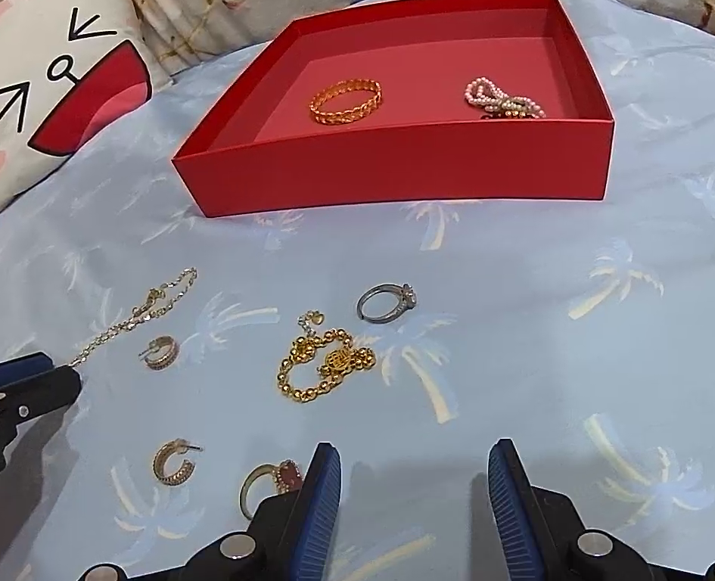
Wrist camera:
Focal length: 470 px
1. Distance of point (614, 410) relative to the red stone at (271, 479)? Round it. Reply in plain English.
~12cm
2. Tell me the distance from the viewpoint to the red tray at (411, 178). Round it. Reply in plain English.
The depth is 24cm.
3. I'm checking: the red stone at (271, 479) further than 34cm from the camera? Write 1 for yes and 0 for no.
0
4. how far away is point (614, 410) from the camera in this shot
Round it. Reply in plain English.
13cm from the camera.
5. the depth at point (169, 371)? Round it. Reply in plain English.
Roughly 20cm.
